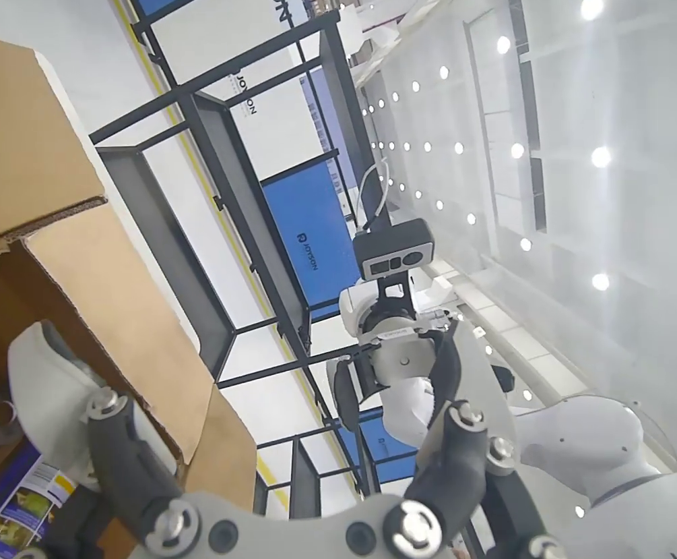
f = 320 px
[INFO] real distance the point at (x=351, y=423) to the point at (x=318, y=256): 114.5 in
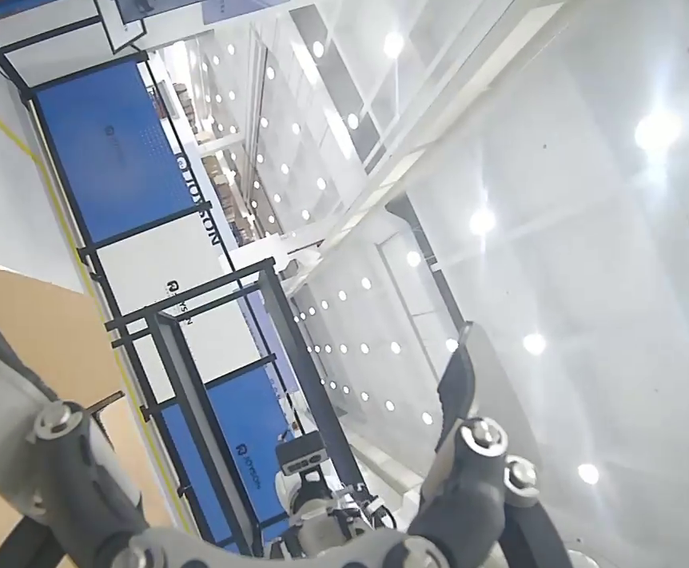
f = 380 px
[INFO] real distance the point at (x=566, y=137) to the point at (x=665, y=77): 41.1 in
